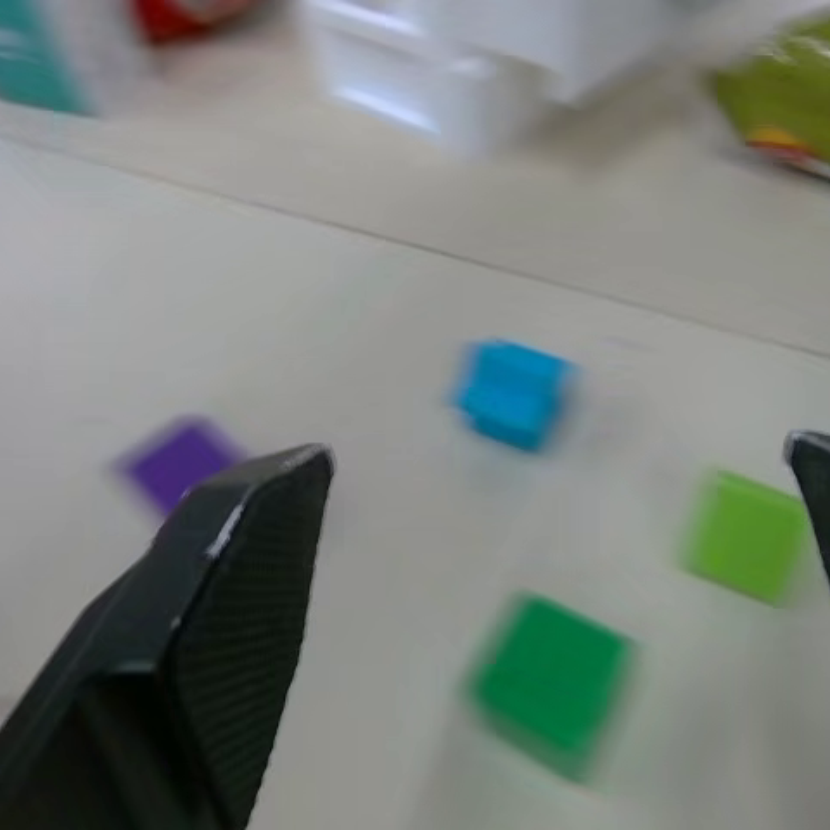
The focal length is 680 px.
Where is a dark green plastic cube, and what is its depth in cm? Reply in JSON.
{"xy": [549, 675], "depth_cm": 14.8}
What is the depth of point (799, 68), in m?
0.301
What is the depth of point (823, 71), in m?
0.297
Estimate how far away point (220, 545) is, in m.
0.065
